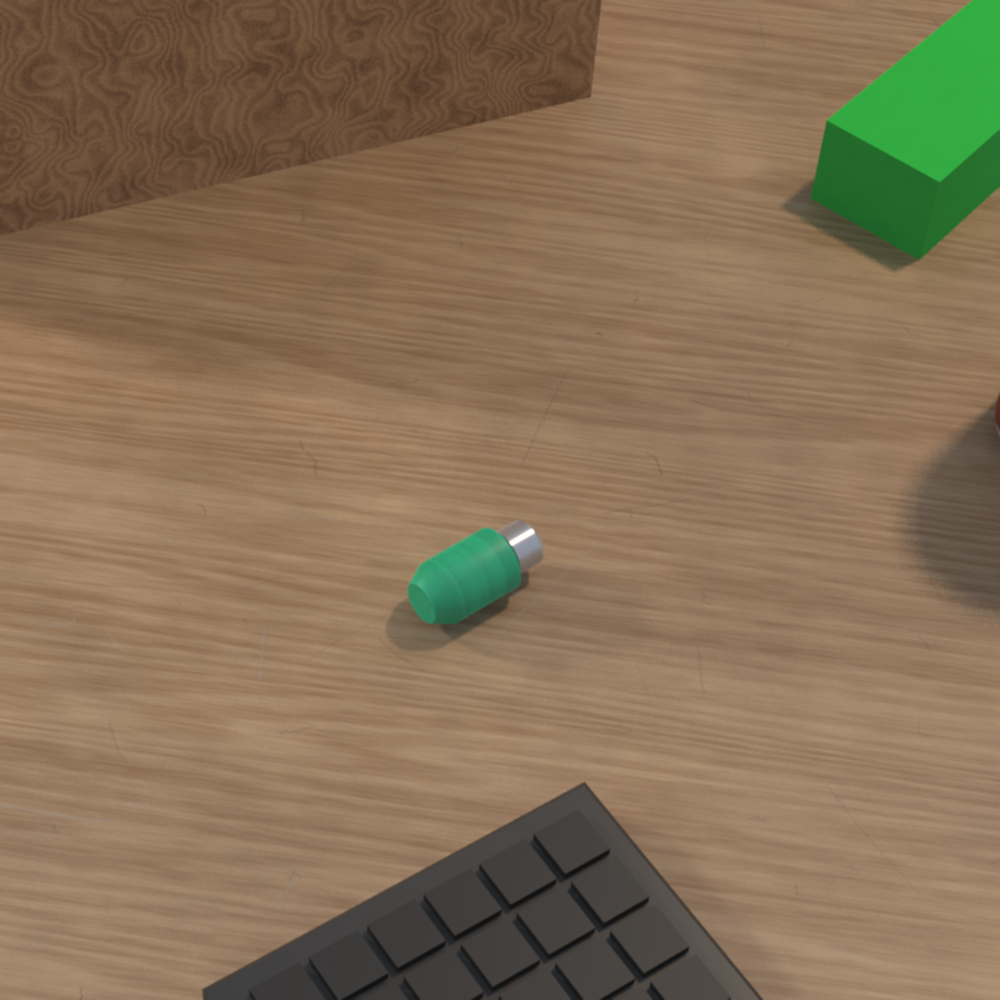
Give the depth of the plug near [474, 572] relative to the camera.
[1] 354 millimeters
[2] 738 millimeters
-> [2] 738 millimeters
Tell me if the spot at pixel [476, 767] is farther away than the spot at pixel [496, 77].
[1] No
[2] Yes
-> [1] No
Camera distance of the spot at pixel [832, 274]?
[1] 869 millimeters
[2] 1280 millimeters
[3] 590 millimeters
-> [1] 869 millimeters
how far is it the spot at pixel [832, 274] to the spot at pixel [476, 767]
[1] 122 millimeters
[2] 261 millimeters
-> [2] 261 millimeters
